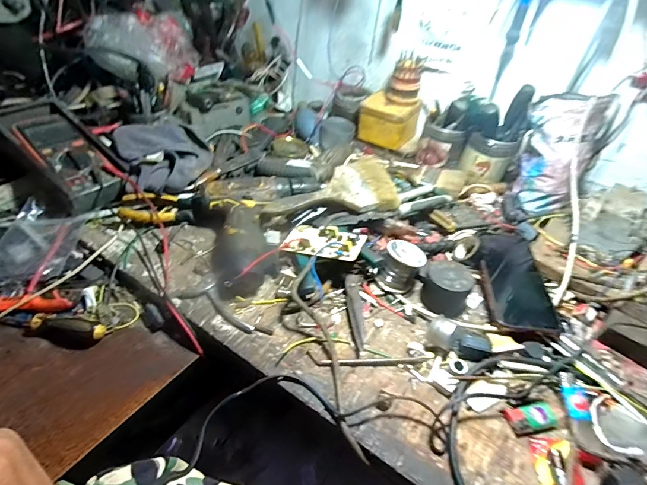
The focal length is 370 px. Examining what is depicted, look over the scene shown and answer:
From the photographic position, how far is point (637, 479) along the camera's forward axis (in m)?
0.33

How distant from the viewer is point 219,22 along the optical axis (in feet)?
2.79

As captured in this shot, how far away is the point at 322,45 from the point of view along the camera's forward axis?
804mm

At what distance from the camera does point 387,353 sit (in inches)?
17.21

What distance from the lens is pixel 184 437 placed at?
1.10 metres

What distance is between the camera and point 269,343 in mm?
442

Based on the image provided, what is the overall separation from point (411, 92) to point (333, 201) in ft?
1.01

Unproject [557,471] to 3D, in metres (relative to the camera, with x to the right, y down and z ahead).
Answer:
(0.217, 0.212, 0.344)

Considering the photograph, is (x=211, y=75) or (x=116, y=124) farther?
(x=211, y=75)

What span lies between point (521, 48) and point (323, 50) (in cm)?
39.9

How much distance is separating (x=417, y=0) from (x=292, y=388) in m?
0.66

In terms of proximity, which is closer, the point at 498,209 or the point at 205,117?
the point at 498,209

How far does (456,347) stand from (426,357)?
4.5cm

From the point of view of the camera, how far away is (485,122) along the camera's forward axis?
61.9 cm

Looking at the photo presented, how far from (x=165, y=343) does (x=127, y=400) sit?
0.08 m

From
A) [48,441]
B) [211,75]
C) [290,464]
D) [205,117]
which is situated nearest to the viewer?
[48,441]

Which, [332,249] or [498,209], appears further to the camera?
[498,209]

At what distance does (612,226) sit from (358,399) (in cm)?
42.6

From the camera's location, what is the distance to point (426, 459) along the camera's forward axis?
1.182ft

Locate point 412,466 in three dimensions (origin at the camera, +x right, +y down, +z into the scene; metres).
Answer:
(0.085, 0.214, 0.354)

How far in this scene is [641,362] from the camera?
1.460 feet

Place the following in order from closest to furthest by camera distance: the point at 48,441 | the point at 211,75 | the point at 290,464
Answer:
the point at 48,441, the point at 211,75, the point at 290,464

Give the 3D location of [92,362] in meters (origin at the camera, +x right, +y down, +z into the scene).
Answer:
(-0.278, 0.145, 0.447)
